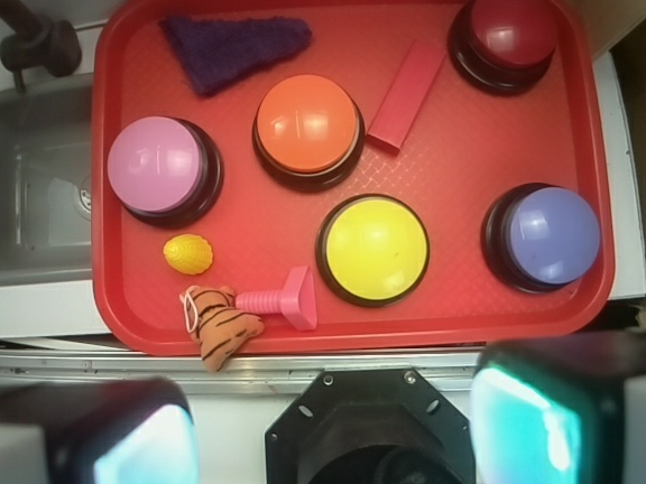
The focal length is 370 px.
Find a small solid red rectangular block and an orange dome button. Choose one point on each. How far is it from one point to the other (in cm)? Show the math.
Small solid red rectangular block: pixel (405, 95), depth ≈ 29.3 cm
Orange dome button: pixel (307, 126), depth ≈ 27.3 cm
Difference in the image plane ≈ 8.3 cm
Depth difference = 29.3 - 27.3 = 2.0 cm
Distance = √(difference in the image plane² + depth difference²) = √(8.3² + 2.0²) = 8.5 cm
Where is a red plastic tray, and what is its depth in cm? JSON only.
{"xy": [109, 196], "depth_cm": 29.1}
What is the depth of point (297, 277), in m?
0.285
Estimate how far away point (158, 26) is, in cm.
30.5
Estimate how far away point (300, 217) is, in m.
0.298
